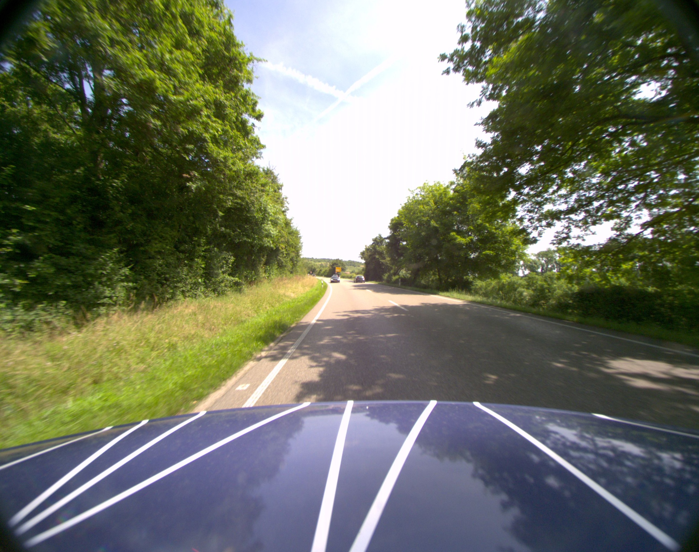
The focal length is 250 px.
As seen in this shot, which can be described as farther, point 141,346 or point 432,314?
point 432,314

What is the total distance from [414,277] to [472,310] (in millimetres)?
23473

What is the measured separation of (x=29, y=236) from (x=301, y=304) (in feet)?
31.2

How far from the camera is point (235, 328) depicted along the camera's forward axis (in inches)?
334

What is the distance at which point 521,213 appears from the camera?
10.1 meters

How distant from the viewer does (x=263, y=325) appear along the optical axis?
8.22 metres

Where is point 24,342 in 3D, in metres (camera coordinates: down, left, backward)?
(1.22, 6.21, -4.67)

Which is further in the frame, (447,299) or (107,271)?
(447,299)

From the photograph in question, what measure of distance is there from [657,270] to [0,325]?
758 inches

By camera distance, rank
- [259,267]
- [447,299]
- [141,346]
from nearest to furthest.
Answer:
[141,346], [447,299], [259,267]

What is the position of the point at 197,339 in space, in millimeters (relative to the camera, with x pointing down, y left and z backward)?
(1591, 4017, -6430)

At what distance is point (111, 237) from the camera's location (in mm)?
7566

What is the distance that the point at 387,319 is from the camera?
29.6 ft

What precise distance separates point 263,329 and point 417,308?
23.5ft

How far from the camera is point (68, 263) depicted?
234 inches

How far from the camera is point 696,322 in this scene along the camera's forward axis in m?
6.49

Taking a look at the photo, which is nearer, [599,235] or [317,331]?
[317,331]

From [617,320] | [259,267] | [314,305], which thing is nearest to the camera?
[617,320]

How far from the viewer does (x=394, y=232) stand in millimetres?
31710

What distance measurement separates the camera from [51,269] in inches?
215

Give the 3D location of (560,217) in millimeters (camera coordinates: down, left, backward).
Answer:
(-2395, -8225, -9612)

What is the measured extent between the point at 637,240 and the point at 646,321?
3.39 m

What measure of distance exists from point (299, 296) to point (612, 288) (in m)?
17.3
